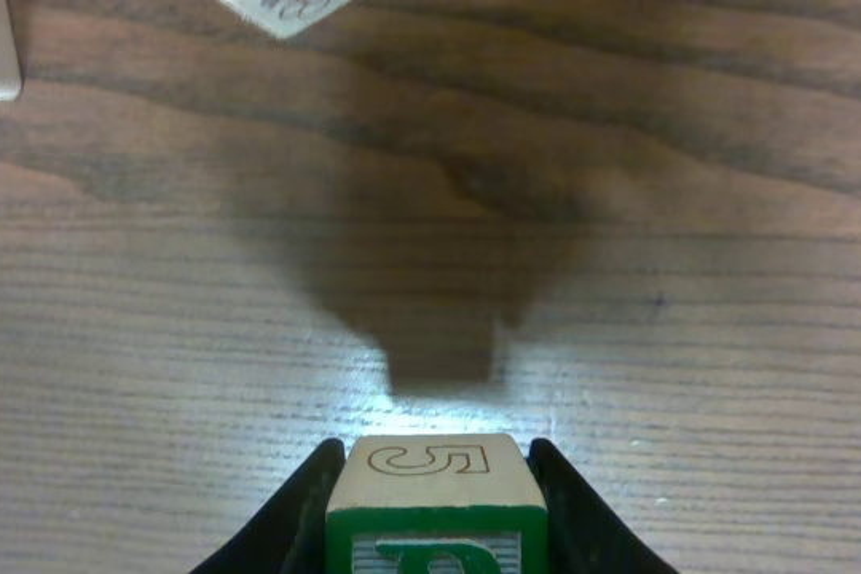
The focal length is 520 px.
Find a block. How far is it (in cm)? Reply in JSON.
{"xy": [436, 511], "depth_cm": 7.1}
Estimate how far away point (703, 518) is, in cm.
13.0
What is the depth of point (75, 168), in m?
0.111
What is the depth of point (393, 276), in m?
0.115
